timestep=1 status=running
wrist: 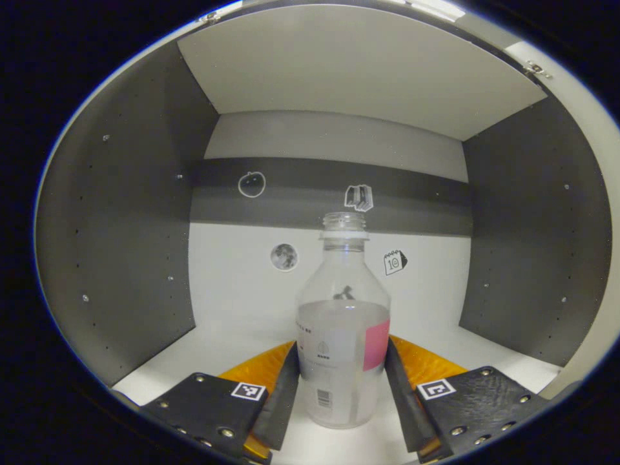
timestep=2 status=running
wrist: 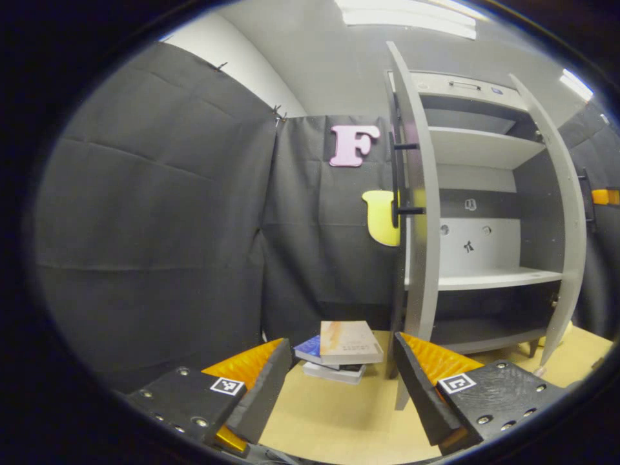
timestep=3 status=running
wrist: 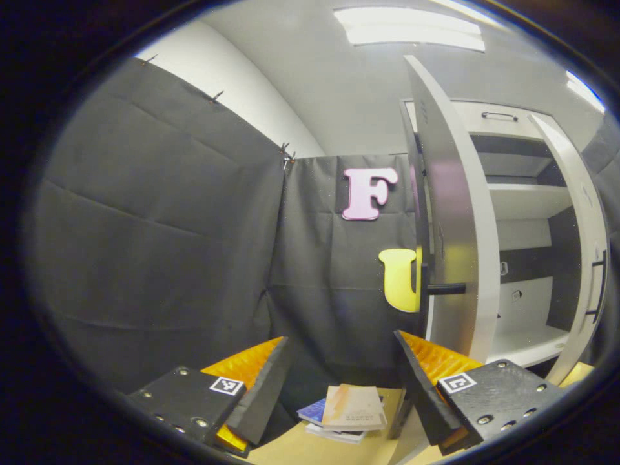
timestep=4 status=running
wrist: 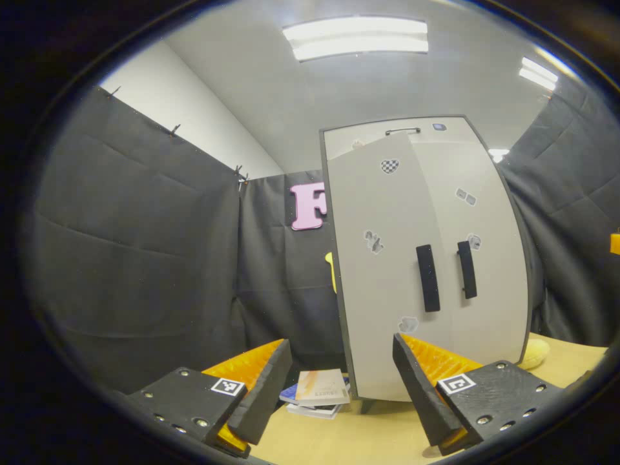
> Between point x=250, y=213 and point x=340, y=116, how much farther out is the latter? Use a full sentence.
The depth of point x=340, y=116 exceeds that of point x=250, y=213 by 96.0 centimetres.
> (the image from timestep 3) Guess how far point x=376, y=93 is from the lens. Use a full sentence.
The estimated depth of point x=376, y=93 from the camera is 163.0 centimetres.
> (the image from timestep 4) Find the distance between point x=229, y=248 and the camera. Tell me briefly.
From the lens, point x=229, y=248 is about 97.2 centimetres away.
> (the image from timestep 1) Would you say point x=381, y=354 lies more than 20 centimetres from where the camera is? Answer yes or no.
No.
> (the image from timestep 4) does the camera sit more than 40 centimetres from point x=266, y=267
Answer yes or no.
Yes.
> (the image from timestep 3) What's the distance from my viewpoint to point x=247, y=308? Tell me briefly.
The depth of point x=247, y=308 is 77.8 centimetres.
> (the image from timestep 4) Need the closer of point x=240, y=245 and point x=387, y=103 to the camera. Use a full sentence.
Measured from the camera, the closer of point x=240, y=245 and point x=387, y=103 is point x=240, y=245.
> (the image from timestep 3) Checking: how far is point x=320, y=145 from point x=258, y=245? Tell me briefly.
The distance of point x=320, y=145 from point x=258, y=245 is about 249.3 centimetres.
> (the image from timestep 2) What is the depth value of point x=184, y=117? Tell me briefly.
Point x=184, y=117 has a depth from the camera of 57.5 centimetres.
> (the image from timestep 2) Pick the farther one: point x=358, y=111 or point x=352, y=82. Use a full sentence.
When point x=358, y=111 and point x=352, y=82 are compared by camera distance, the farther is point x=358, y=111.
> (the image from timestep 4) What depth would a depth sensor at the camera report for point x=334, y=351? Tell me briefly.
From the lens, point x=334, y=351 is about 69.2 centimetres away.
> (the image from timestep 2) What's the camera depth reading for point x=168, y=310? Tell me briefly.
The camera is separated from point x=168, y=310 by 54.6 centimetres.
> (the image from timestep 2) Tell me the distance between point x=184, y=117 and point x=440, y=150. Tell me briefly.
The straight-line distance between point x=184, y=117 and point x=440, y=150 is 95.3 centimetres.
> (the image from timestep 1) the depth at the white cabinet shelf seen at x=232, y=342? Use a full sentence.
The picture puts the white cabinet shelf seen at x=232, y=342 at a depth of 28.2 centimetres.
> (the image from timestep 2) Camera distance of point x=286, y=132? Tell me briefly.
The camera is separated from point x=286, y=132 by 110.0 centimetres.
